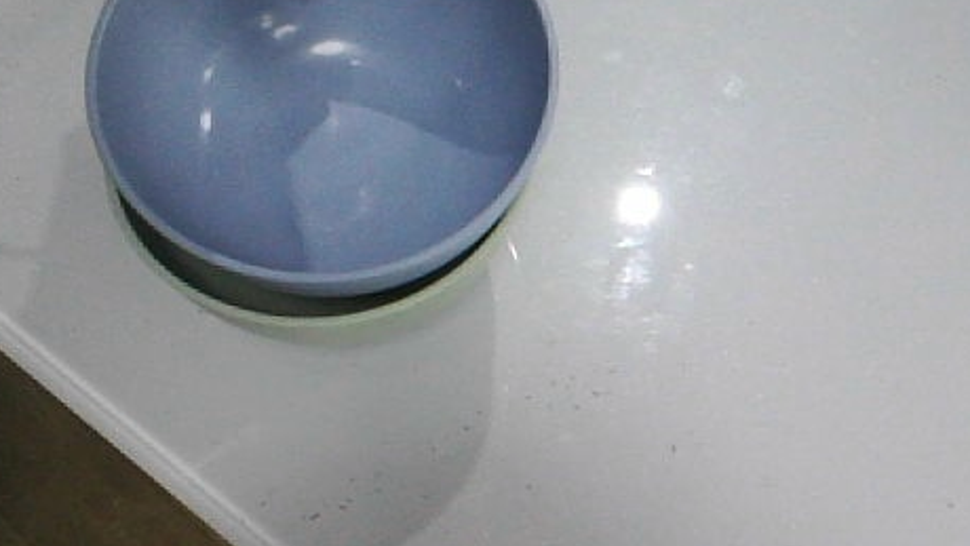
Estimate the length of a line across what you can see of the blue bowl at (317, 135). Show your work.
True size ~ 13.6 cm
Opposite edges: (115, 182), (542, 10)
Apparent size = sqrt((542 - 115)**2 + (182 - 10)**2) = 460 px
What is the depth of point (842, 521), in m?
0.34
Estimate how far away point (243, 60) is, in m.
0.36
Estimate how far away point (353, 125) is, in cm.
37.0
